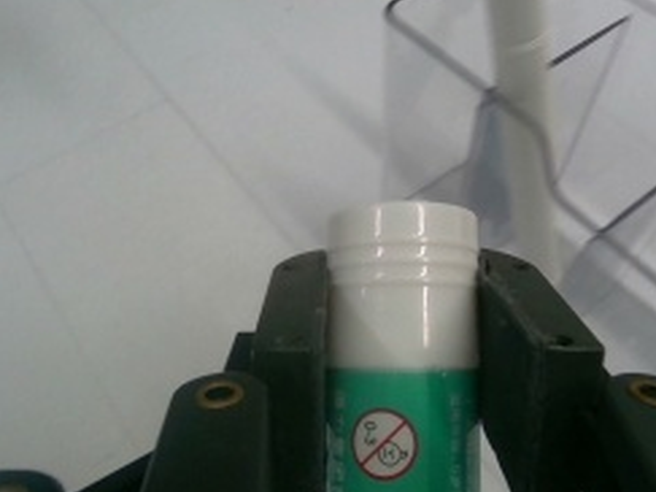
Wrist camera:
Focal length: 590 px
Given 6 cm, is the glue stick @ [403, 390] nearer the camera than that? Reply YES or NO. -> NO
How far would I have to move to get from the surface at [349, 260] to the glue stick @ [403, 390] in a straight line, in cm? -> Somewhere around 2.2 cm.
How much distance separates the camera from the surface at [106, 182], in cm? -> 27.1 cm.
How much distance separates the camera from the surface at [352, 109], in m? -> 0.289 m from the camera.
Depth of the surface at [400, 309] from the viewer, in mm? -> I'd estimate 86 mm.
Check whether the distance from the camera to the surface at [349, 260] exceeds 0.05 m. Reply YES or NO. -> YES
